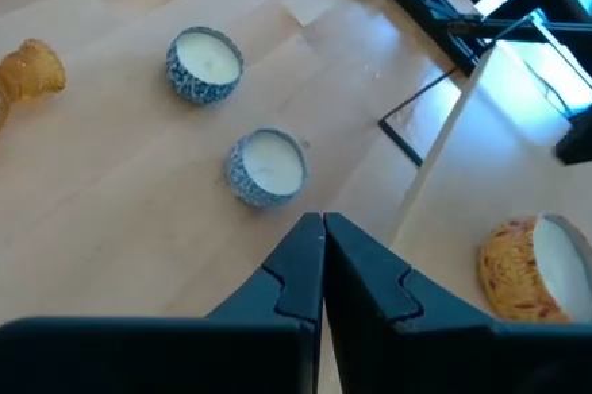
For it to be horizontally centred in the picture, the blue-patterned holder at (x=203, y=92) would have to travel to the right.
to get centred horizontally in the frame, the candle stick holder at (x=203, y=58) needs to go right.
